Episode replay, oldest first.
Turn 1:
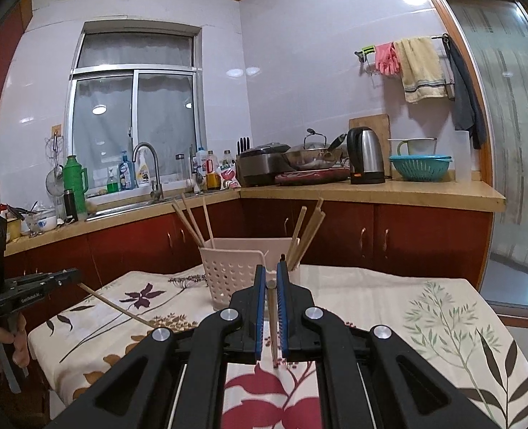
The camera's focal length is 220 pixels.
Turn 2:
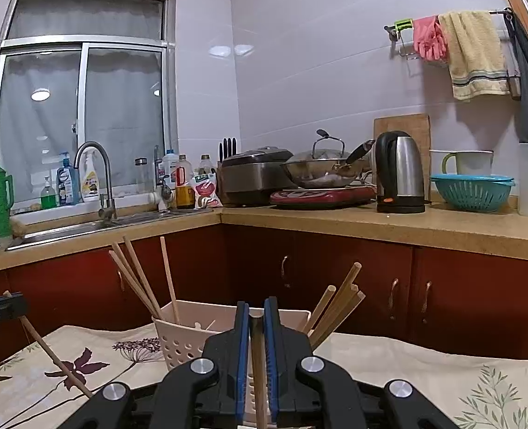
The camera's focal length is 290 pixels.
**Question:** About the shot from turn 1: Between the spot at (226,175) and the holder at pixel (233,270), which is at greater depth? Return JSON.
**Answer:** {"answer": "spot at (226,175)"}

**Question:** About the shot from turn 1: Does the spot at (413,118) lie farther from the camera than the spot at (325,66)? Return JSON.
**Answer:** {"answer": false}

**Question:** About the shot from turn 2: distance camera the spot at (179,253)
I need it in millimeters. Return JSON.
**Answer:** {"answer_mm": 960}

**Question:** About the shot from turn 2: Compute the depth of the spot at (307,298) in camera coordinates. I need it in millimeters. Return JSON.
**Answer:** {"answer_mm": 792}

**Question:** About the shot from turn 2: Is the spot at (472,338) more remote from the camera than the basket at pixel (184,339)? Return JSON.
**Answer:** {"answer": true}

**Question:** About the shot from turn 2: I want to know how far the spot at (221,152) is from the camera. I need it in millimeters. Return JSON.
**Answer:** {"answer_mm": 1413}

